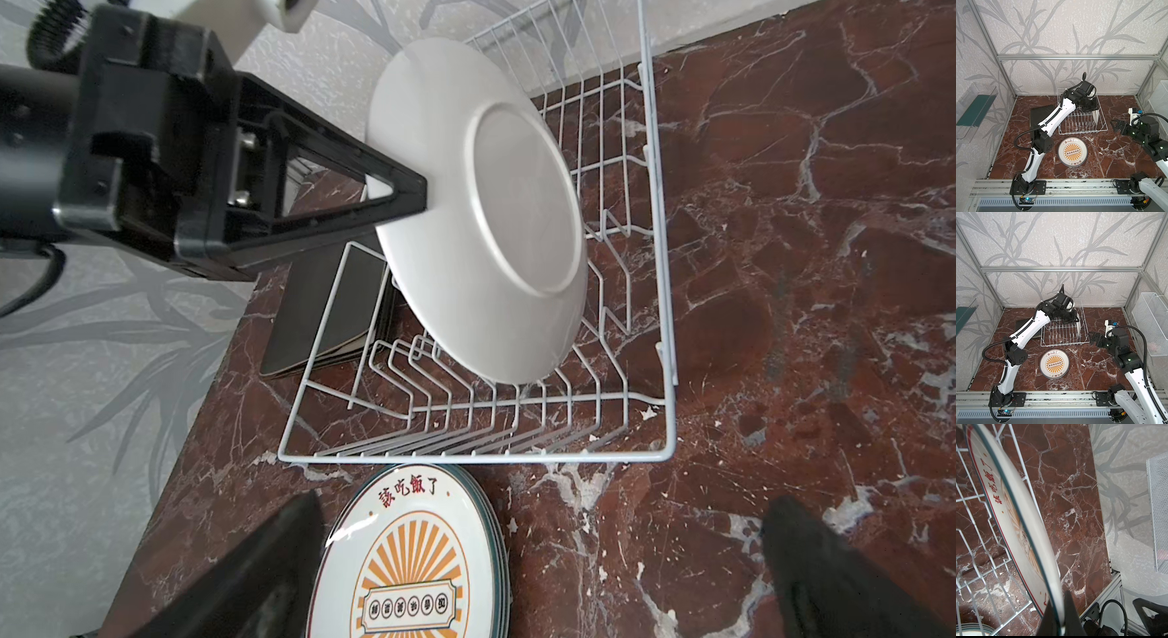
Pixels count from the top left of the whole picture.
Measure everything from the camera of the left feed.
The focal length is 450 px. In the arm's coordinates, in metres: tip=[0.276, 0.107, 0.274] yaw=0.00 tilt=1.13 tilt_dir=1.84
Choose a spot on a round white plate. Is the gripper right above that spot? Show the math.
Round white plate: pixel (488, 205)
Going straight down, the gripper lands at: (737, 558)
Offset right in the picture ≈ -0.054 m
Offset up in the picture ≈ 0.140 m
Picture right, in the arm's axes = (cos(yaw), sin(yaw)) = (cos(0.00), sin(0.00)) = (1.000, 0.000)
Picture up, in the arm's axes = (-sin(yaw), cos(yaw)) = (0.000, 1.000)
Move = offset right · picture right + offset up · picture up = -0.054 · (1.000, 0.000) + 0.140 · (0.000, 1.000) = (-0.054, 0.140) m
Target = tip + move = (0.276, 0.107) + (-0.054, 0.140) = (0.222, 0.247) m
Distance to move = √((-0.054)² + 0.140²) = 0.150 m
Lined up (within 0.02 m)? 0.150 ≥ 0.02, so no
